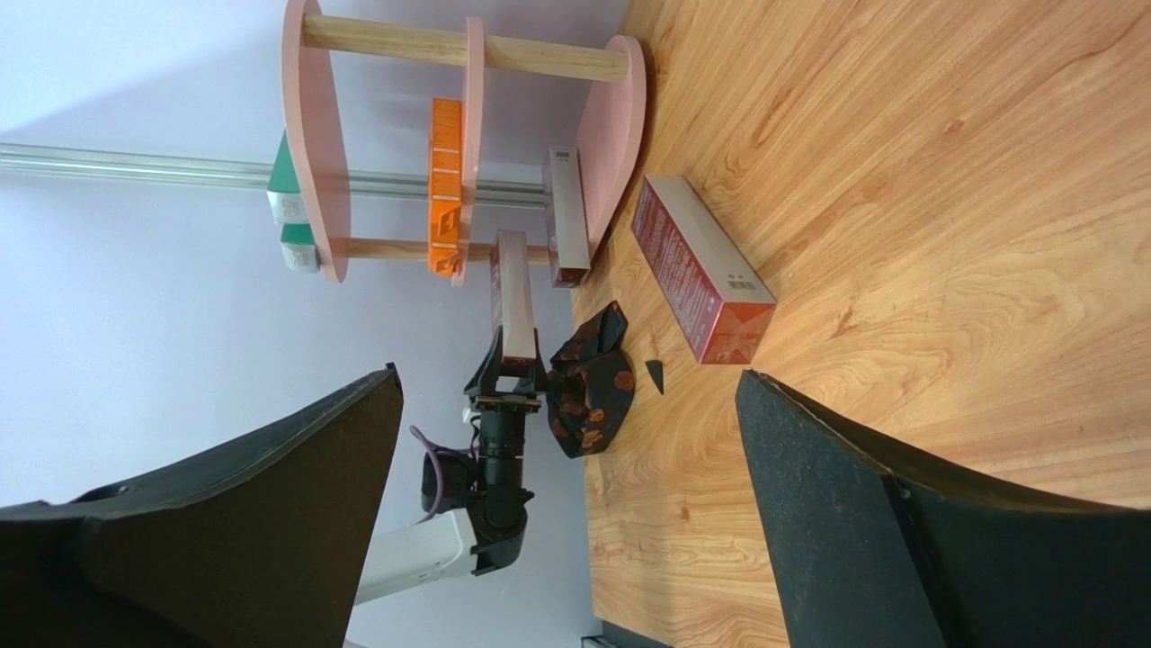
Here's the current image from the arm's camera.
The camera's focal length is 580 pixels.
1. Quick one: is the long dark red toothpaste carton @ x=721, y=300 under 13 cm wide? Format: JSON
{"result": true}
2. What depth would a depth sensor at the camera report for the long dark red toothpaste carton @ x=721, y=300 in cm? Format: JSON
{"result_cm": 37.8}
